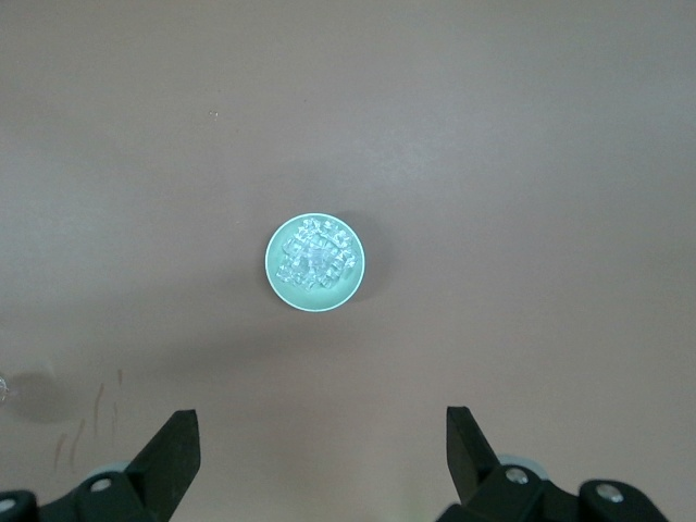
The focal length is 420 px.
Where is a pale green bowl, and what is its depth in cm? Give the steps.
Pixel: (320, 299)
Edge pixels: (265, 262), (363, 262)
Size in the image = 363 - 265 = 98 px
True size ≈ 13.7 cm
Depth = focal length * true size / size in the image = 420 * 13.7 / 98 = 58.7 cm
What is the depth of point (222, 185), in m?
0.606
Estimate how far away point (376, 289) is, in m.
0.630
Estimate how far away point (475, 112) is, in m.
0.596
